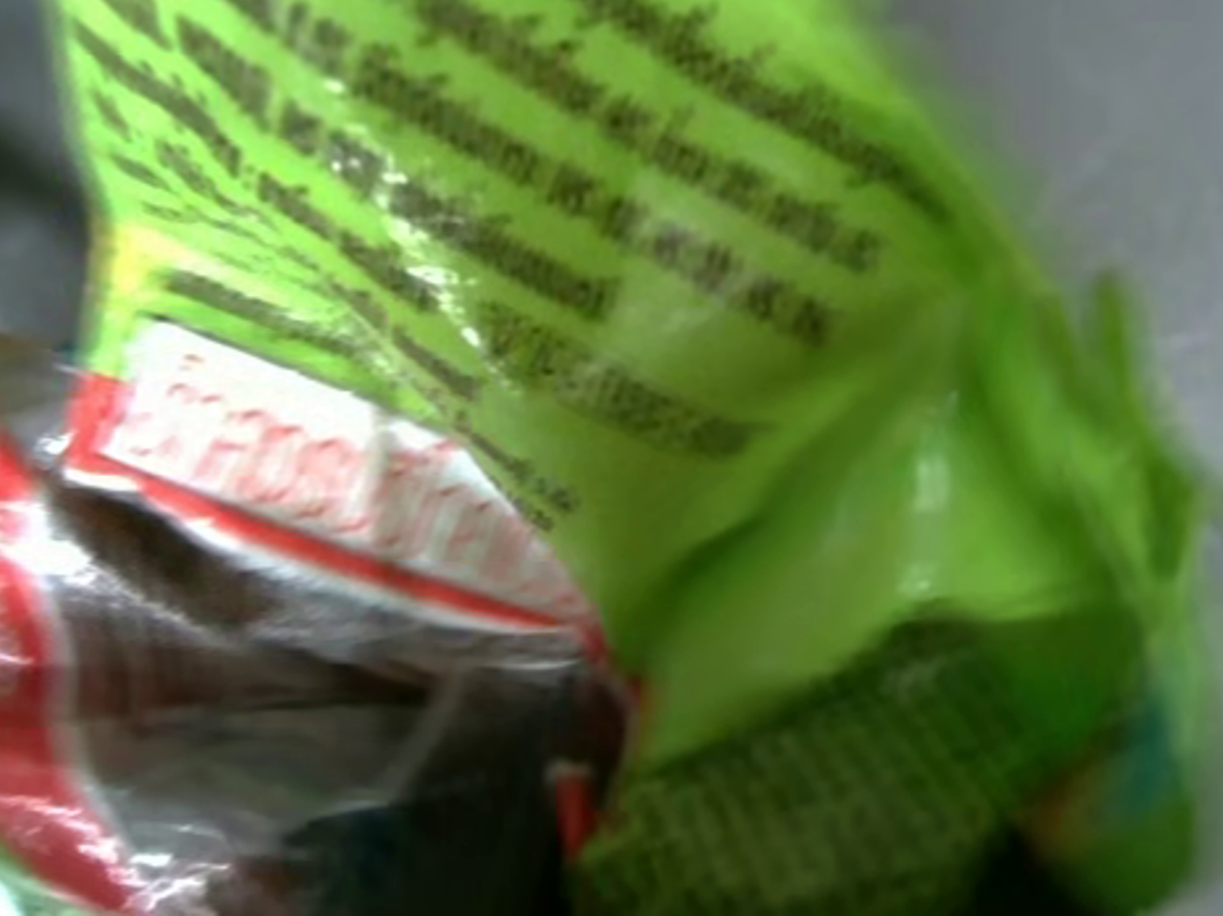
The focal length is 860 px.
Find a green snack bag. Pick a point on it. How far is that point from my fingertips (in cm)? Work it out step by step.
Where the fingertips would meet: pixel (718, 748), depth ≈ 9.5 cm
Green snack bag: pixel (552, 221), depth ≈ 10.1 cm
Forward = object depth − fingertip depth = 10.1 − 9.5 = 0.6 cm
Right of the fingertips ≈ -2.0 cm
Down from the fingertips ≈ -6.0 cm
Total distance = √(forward² + right² + down²) = √(0.6² + (-2.0)² + (-6.0)²) = 6.4 cm
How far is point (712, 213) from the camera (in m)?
0.101
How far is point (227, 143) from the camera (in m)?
0.105
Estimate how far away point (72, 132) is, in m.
0.114
